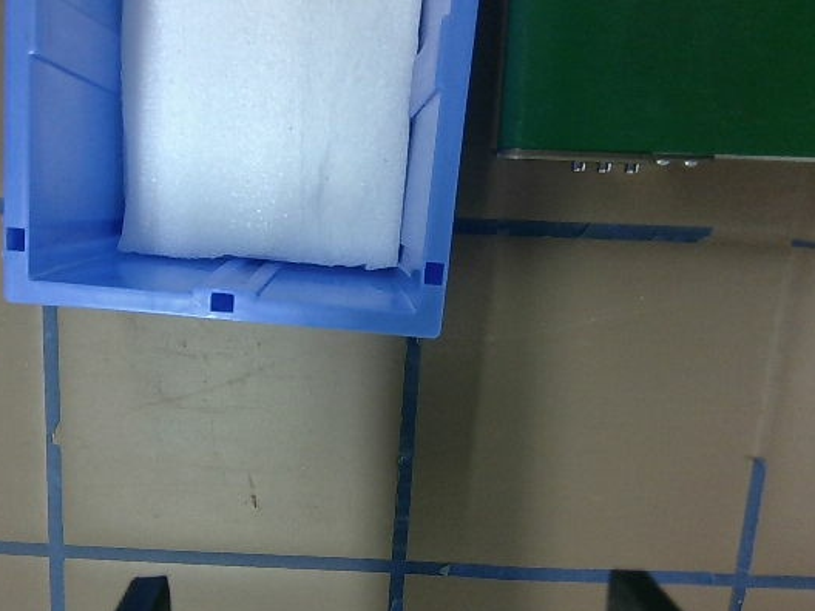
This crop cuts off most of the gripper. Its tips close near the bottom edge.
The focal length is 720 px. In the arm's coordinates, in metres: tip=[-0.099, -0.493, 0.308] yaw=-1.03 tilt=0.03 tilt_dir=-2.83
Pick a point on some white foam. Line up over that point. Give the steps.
White foam: pixel (267, 71)
Going straight down, the gripper lands at: (354, 355)
Offset right in the image ≈ -0.046 m
Offset up in the image ≈ 0.171 m
Image right, in the arm's axes = (cos(yaw), sin(yaw)) = (cos(-1.03), sin(-1.03)) = (0.515, -0.857)
Image up, in the arm's axes = (-sin(yaw), cos(yaw)) = (0.857, 0.515)
Move = offset right × image right + offset up × image up = -0.046 × (0.515, -0.857) + 0.171 × (0.857, 0.515) = (0.123, 0.127) m
Goal = tip + move = (-0.099, -0.493) + (0.123, 0.127) = (0.024, -0.366) m
Distance to move = √(0.123² + 0.127²) = 0.177 m
Lined up before moving (within 0.02 m)? 0.177 ≥ 0.02, so no
